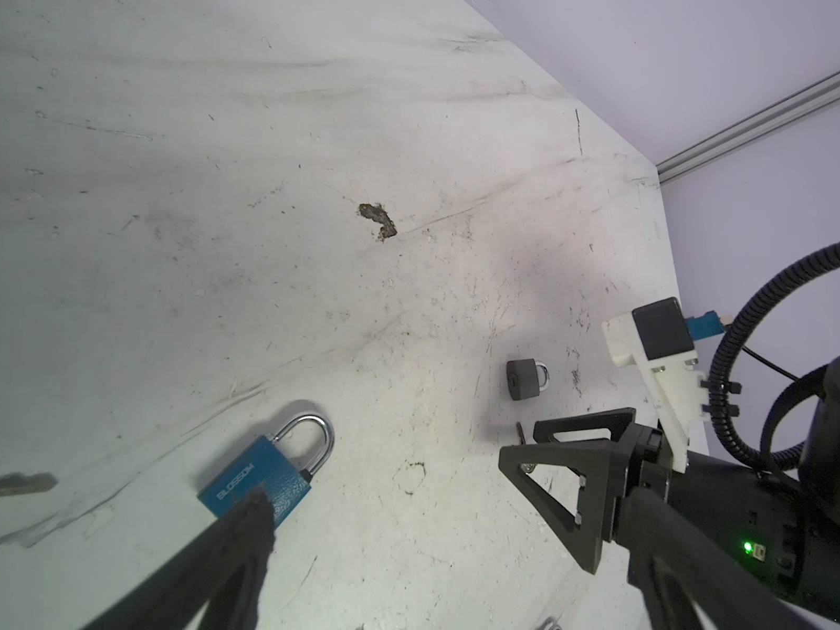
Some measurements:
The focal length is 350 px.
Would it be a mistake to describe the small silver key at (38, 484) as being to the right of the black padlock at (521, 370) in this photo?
Yes
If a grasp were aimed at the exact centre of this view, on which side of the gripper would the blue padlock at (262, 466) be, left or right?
Left
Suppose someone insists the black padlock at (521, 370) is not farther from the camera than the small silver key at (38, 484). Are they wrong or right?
Wrong
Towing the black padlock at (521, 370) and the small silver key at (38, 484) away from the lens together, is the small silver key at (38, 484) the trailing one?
Yes
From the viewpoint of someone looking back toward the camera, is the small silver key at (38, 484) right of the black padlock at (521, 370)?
Yes
